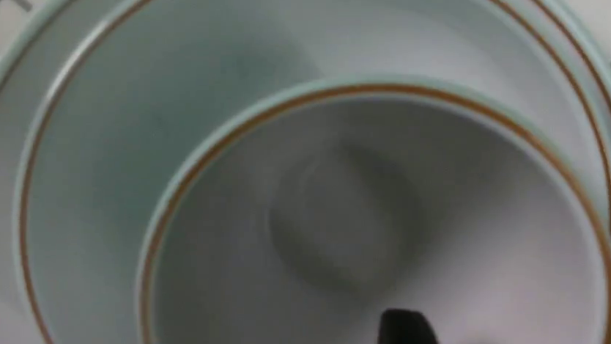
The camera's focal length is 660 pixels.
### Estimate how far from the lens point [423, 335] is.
4.0 in

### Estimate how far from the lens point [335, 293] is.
7.6 in

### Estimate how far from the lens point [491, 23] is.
6.9 in

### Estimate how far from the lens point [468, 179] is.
7.0 in

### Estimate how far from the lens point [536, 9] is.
7.4 in

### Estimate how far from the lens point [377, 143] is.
7.3 in

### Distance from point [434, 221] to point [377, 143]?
1.1 in

